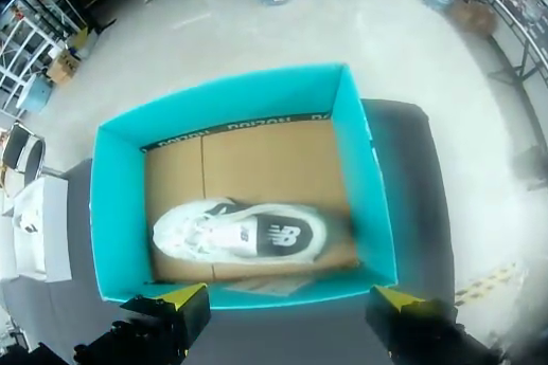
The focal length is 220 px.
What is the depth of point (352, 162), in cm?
32.1
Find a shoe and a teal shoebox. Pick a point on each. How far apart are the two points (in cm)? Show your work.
Shoe: at (219, 231), depth ≈ 29.5 cm
Teal shoebox: at (283, 94), depth ≈ 30.9 cm
Difference across the image ≈ 22.1 cm
Depth difference = 30.9 - 29.5 = 1.4 cm
Straight-line distance = sqrt(difference across the image^2 + depth difference^2) = sqrt(22.1^2 + 1.4^2) = 22.1 cm
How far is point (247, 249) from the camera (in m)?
0.292
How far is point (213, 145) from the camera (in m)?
0.397
